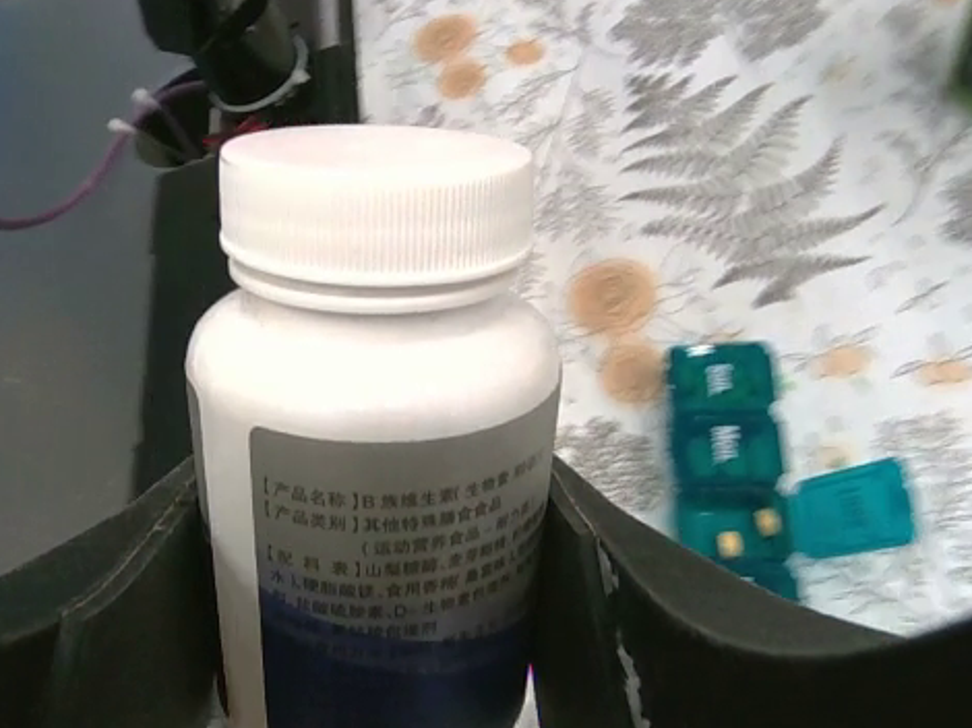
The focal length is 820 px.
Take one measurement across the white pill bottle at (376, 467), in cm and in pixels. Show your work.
Physical size ≈ 4.5 cm
Opposite edges: (197, 467), (549, 467)
Size in the image = 549 − 197 = 352 px
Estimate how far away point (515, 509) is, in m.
0.101
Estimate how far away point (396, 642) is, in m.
0.100
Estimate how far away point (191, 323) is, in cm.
44.7
